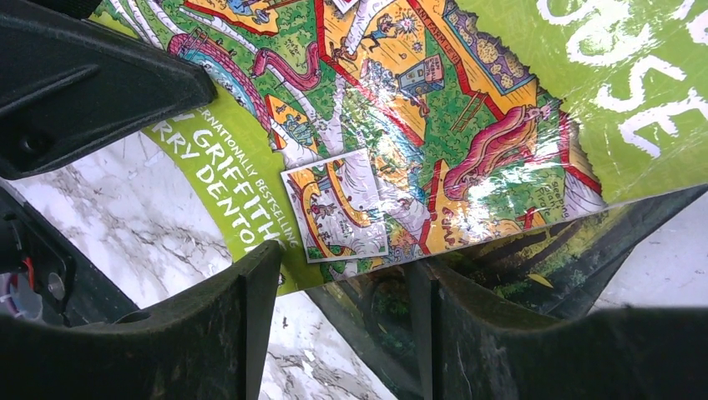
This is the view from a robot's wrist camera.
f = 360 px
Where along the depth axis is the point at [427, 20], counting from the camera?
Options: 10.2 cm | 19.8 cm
10.2 cm

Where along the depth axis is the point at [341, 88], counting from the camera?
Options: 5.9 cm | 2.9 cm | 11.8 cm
11.8 cm

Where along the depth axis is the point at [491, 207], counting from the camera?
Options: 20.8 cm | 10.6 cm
10.6 cm

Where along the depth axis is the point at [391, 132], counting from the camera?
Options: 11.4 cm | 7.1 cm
11.4 cm

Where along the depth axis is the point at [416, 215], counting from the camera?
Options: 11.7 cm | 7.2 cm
11.7 cm

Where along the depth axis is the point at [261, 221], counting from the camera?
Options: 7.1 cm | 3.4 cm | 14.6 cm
14.6 cm

